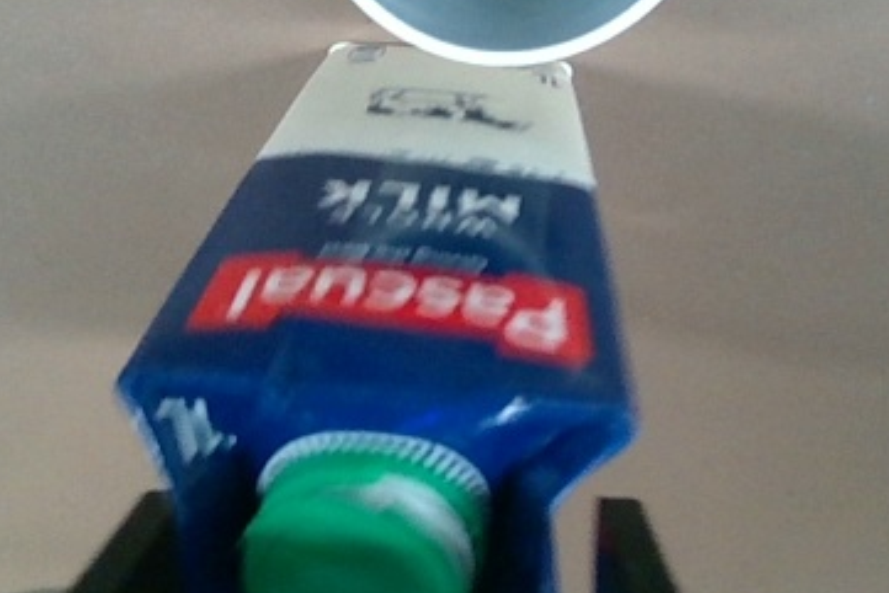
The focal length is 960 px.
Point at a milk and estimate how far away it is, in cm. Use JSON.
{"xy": [395, 345], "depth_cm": 13.1}
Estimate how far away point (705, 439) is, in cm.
34.4
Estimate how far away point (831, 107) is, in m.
0.293
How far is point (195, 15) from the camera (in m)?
0.294
